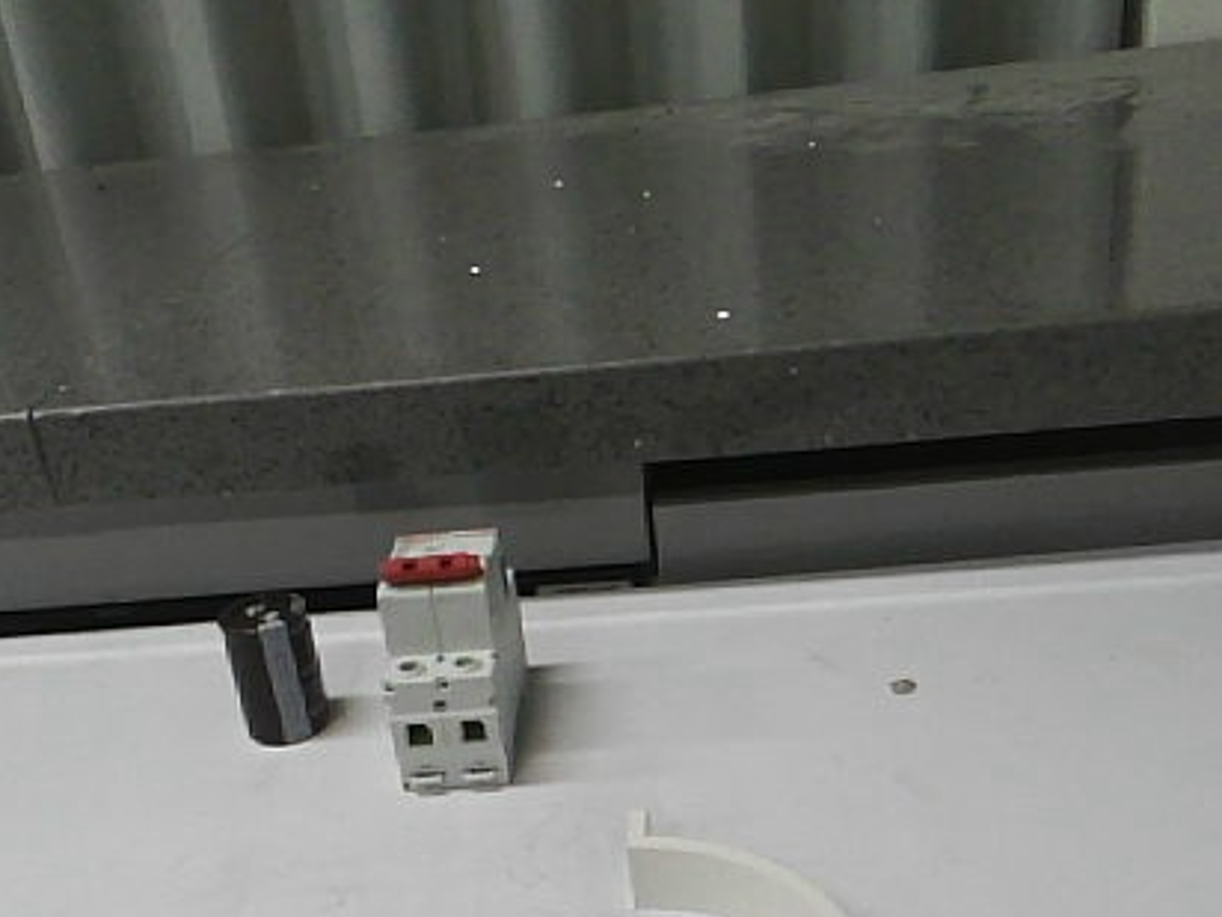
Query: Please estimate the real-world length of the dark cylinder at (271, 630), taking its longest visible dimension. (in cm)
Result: Approx. 5.0 centimetres.
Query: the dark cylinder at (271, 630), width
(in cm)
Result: Approx. 2.8 centimetres.
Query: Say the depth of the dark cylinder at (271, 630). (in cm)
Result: Approx. 48.8 centimetres.
